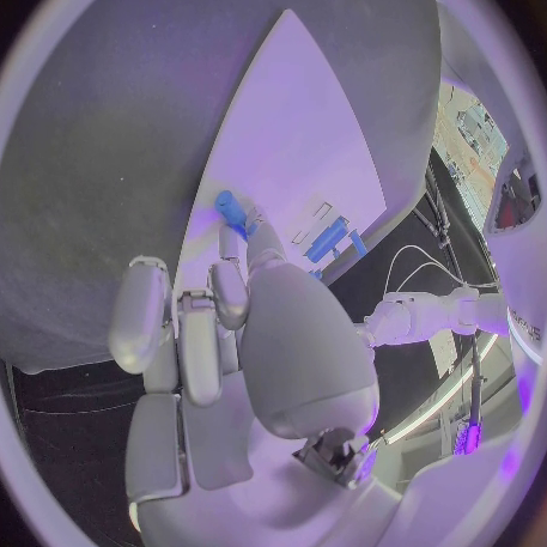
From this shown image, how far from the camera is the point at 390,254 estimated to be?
0.658 meters

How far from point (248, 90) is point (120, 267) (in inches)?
5.57

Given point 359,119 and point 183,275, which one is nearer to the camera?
point 359,119

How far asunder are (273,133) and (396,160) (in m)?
0.220

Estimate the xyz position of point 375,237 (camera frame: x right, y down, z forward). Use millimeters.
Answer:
(365, -102, 513)

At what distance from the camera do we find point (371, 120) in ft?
0.354

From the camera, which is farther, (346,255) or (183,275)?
(346,255)

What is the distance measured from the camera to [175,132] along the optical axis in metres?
0.061

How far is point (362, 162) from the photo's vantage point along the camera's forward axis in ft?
0.486

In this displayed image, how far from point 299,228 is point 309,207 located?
0.021m

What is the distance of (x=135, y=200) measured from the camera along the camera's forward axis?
73 mm

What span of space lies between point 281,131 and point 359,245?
0.798ft

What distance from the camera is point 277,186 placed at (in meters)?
0.123

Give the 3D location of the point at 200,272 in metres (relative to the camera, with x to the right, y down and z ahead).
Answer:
(-0.077, -0.001, 0.160)

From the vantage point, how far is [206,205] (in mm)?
103

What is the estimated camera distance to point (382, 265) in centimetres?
69.2

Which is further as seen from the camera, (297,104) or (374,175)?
(374,175)

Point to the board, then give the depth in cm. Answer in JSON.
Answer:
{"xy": [307, 129], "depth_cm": 9.3}
